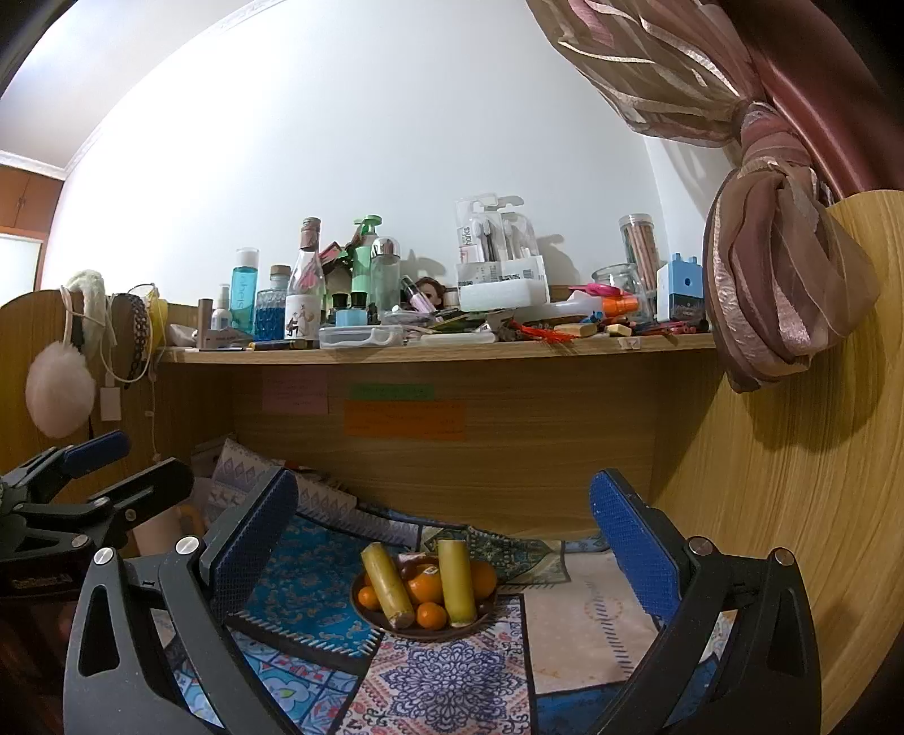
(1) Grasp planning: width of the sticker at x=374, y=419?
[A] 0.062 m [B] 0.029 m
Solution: [A]
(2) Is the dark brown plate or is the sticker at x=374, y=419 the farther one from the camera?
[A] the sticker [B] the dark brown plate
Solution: [A]
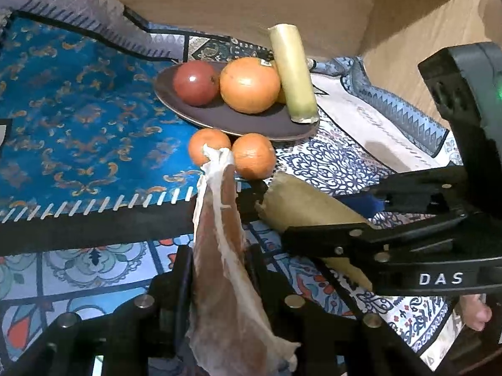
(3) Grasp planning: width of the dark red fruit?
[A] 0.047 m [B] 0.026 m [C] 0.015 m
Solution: [A]
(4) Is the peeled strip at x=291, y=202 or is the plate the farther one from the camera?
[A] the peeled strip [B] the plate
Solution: [B]
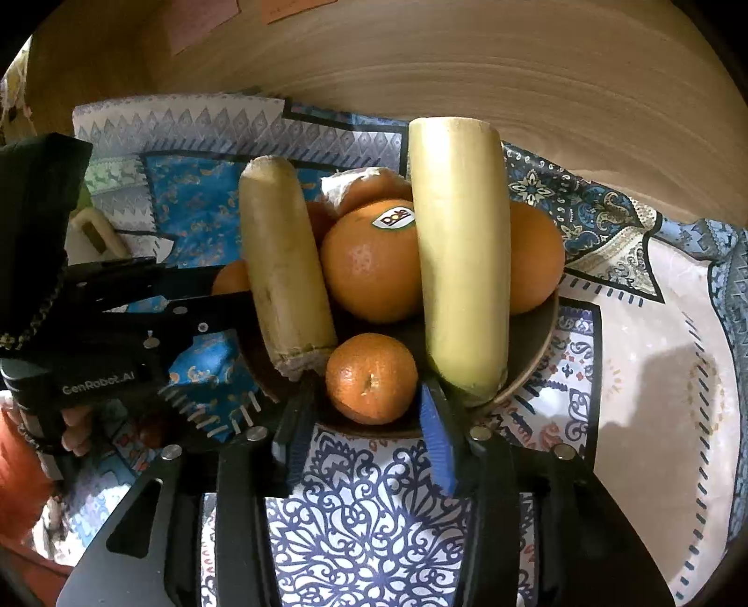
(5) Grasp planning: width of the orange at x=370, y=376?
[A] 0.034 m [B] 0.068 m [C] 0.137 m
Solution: [A]
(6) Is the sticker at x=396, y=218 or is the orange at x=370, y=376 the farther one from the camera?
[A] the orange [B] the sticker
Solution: [B]
